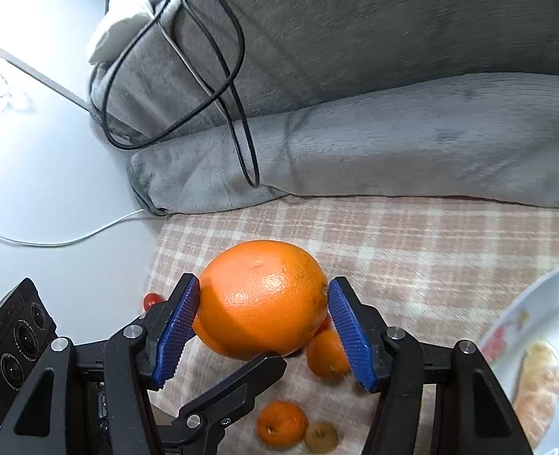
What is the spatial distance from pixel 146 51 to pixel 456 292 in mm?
316

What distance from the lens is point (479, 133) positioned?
0.121m

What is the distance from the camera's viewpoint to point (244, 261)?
12.2 cm

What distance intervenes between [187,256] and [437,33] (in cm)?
35.1

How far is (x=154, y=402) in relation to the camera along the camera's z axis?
0.269m

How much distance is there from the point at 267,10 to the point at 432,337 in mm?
244

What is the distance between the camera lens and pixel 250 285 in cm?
11.2

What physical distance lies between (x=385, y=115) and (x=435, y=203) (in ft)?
0.265

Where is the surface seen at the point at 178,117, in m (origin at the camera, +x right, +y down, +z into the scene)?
(-0.119, -0.129, 0.274)

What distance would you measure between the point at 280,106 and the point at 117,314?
391mm

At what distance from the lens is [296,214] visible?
0.255 meters

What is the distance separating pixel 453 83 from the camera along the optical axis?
12.2 centimetres

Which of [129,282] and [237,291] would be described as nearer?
[237,291]

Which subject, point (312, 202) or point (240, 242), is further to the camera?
point (240, 242)

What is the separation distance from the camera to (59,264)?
279mm

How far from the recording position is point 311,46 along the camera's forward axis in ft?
0.480

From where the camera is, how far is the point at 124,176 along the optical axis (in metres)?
0.359

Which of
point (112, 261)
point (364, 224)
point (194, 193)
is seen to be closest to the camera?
point (364, 224)

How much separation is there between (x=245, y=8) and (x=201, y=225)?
0.267 metres

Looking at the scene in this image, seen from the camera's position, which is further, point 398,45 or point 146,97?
point 146,97

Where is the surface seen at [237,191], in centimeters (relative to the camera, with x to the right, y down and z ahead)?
(-4.6, -3.9, 28.3)

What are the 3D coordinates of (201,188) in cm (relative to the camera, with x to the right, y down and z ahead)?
(-9.6, -4.8, 30.9)

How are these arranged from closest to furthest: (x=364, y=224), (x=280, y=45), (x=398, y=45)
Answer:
(x=398, y=45), (x=280, y=45), (x=364, y=224)
